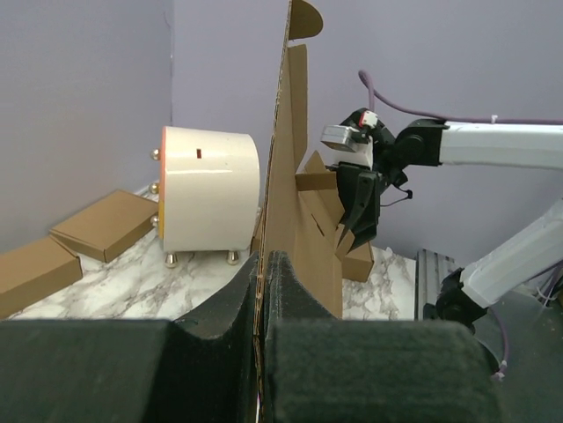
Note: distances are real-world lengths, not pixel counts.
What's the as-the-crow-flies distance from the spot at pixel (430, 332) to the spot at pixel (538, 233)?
approximately 21.9 inches
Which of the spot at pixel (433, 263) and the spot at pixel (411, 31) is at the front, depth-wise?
the spot at pixel (411, 31)
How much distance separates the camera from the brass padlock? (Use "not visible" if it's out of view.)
not visible
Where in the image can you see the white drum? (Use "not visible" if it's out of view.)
(211, 198)
